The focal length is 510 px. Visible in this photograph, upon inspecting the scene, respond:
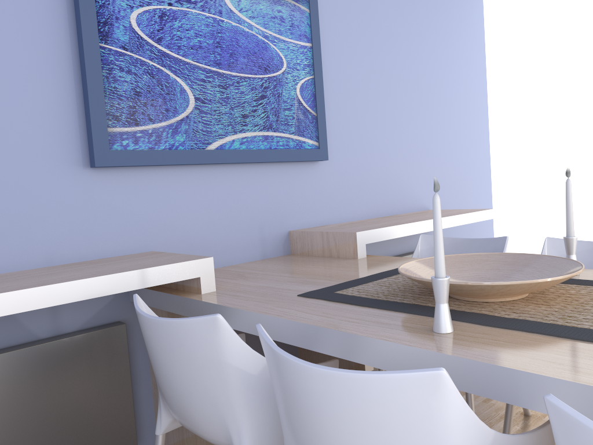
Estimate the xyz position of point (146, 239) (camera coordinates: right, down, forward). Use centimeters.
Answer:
(-62, 7, 214)

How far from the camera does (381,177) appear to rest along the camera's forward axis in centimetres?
317

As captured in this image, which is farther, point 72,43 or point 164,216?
point 164,216

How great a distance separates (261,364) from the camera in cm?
123

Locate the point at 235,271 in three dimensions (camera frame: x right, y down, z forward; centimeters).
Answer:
(-26, 21, 223)

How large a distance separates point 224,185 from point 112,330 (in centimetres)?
82

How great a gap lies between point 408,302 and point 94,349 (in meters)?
1.19

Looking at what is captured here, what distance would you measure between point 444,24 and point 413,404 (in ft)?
11.3

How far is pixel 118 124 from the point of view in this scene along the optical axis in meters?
1.98

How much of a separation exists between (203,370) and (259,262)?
1260 mm

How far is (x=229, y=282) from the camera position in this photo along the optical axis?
1.97m

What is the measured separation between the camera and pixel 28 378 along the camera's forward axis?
176 centimetres

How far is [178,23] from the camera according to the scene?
2.15 meters

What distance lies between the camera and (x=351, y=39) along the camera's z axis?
2980 millimetres

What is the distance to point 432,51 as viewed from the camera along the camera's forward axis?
11.6 feet

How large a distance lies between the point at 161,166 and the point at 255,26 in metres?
0.82

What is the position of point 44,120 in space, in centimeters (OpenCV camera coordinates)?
(-92, -37, 187)

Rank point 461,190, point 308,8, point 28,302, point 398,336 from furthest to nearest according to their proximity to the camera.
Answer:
1. point 461,190
2. point 308,8
3. point 28,302
4. point 398,336

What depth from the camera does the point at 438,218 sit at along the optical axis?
3.71 ft

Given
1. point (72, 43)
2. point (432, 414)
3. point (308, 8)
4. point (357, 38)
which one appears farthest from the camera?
point (357, 38)

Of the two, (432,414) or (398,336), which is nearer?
(432,414)

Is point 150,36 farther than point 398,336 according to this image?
Yes

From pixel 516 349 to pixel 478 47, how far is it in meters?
3.50
